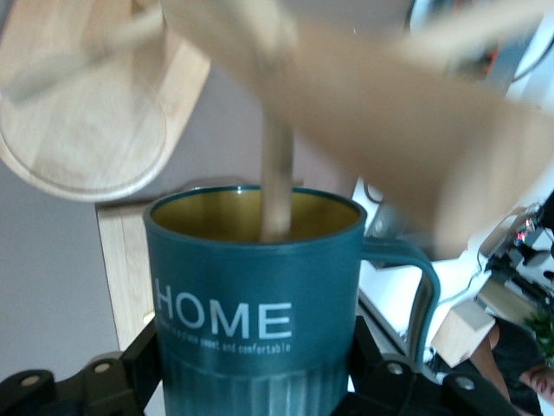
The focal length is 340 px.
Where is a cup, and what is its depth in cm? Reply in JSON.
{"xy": [256, 316], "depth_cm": 9.4}
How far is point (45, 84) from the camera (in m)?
0.24
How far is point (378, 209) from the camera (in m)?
0.56
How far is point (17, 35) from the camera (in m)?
0.22
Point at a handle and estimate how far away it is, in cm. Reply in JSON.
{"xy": [396, 251], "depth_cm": 12.0}
